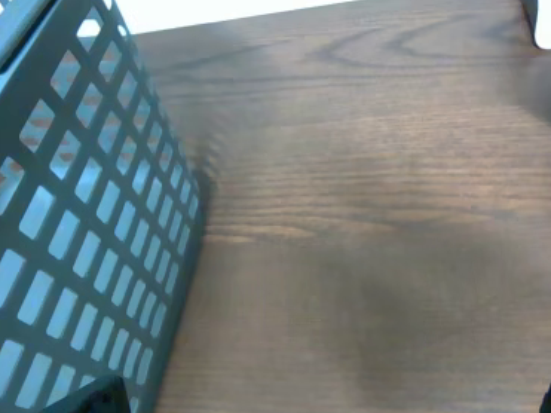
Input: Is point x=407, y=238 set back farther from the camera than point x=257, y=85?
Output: nope
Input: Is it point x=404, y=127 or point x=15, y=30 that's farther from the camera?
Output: The farther one is point x=404, y=127.
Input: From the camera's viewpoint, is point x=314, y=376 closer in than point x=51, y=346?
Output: nope
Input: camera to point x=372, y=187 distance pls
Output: It's 461 millimeters away.
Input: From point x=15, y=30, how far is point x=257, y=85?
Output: Around 377 millimeters, point to point.
